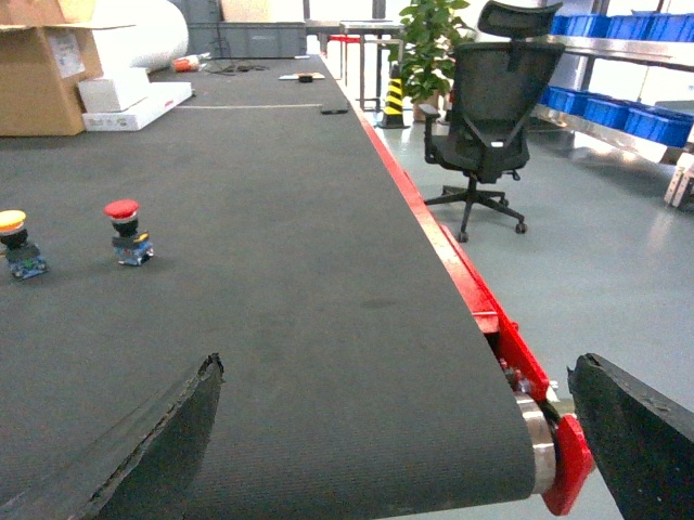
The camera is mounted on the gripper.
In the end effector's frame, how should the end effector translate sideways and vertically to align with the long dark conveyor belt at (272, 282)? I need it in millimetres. It's 116 mm to the left and 212 mm down.
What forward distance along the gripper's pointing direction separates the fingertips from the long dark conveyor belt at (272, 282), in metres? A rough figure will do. About 0.38 m.
